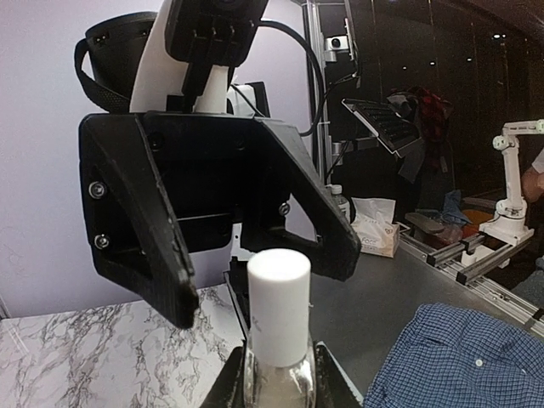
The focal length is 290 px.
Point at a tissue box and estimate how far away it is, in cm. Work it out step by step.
Location: (376, 231)
Edges: (375, 254), (376, 198)
Size in the image = sqrt((376 - 375)^2 + (254 - 198)^2) = 56 px
Physical size ≈ 15.2 cm
Distance = focal length * physical size / size in the image = 290 * 15.2 / 56 = 78.7 cm
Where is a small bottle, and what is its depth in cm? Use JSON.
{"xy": [278, 365], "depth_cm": 7.4}
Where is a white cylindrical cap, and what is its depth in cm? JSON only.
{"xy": [278, 272], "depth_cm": 6.9}
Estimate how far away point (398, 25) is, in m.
2.213
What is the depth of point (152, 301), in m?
0.074
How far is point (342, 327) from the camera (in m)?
0.515
